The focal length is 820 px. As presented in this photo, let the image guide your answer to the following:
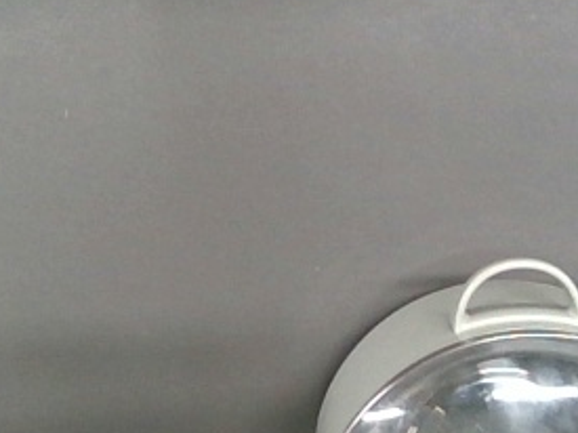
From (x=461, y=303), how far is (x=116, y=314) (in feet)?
0.830

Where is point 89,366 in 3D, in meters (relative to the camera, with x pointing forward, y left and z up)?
(0.582, 0.142, -0.108)

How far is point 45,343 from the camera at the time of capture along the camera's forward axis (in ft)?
1.907

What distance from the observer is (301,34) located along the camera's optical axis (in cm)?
54.2

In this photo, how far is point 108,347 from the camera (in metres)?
0.579

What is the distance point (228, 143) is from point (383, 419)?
0.209 m

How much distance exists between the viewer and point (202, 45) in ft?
1.795

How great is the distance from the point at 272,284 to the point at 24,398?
0.654 feet

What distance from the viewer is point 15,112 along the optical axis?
560mm

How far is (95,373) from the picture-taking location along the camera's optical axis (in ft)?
1.909

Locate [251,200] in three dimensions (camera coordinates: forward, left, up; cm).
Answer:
(55.9, 2.5, 1.0)

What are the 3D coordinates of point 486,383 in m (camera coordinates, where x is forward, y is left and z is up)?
(0.534, -0.132, -0.111)

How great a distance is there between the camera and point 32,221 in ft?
1.869

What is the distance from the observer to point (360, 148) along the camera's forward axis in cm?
55.0

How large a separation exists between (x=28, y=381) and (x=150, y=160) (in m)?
0.184

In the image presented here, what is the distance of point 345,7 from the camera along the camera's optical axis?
538mm

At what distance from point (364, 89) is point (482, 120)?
0.267 ft

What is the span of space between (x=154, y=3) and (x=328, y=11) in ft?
0.379
